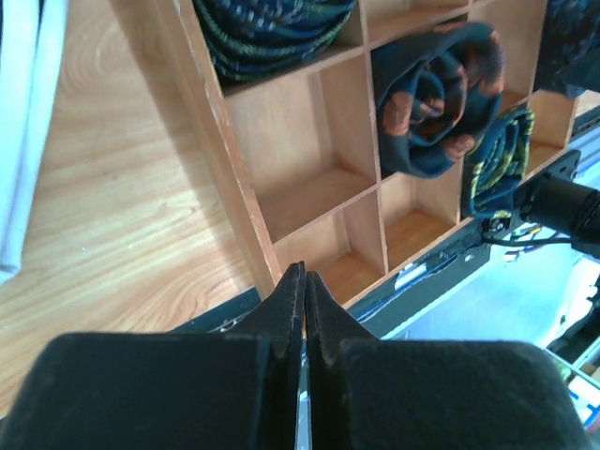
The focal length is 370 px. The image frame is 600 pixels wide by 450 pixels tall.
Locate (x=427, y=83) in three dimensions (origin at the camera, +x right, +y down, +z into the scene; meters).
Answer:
(0.074, -0.088, 0.222)

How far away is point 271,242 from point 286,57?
0.10 metres

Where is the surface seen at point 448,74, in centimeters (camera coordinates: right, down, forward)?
(8.7, -9.4, 22.1)

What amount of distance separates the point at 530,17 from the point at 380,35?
6.03 inches

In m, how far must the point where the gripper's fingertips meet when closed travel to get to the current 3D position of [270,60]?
0.10

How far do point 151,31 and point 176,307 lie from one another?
0.16 metres

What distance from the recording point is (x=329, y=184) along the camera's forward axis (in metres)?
0.25

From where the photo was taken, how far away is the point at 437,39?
0.18m

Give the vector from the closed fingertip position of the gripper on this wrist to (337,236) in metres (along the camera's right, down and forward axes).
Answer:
(0.026, -0.012, 0.149)

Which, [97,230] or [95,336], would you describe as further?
[97,230]

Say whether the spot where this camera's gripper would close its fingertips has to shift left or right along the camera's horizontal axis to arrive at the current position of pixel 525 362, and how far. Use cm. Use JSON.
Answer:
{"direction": "right", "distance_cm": 2.1}

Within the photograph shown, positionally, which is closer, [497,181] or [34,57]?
[34,57]

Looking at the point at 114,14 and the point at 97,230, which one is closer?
the point at 114,14

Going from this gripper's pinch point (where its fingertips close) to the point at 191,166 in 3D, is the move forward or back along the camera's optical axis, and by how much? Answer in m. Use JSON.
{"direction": "forward", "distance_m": 0.060}

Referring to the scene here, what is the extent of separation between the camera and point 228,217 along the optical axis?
0.24 m

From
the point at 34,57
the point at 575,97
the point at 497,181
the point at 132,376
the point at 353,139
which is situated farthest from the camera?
the point at 497,181

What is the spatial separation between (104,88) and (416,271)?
12.94 inches

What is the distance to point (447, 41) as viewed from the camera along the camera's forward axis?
17.8cm

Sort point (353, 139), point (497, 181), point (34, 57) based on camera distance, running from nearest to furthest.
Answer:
1. point (34, 57)
2. point (353, 139)
3. point (497, 181)

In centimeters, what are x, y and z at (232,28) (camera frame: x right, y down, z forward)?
(-3.0, -8.3, 15.0)

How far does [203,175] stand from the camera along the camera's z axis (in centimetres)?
21.6

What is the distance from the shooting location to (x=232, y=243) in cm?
24.7

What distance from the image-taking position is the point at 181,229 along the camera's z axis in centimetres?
22.2

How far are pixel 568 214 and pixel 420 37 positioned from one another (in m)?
0.35

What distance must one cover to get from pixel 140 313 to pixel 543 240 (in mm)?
456

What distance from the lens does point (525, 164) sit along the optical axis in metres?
0.32

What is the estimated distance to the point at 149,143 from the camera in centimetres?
19.3
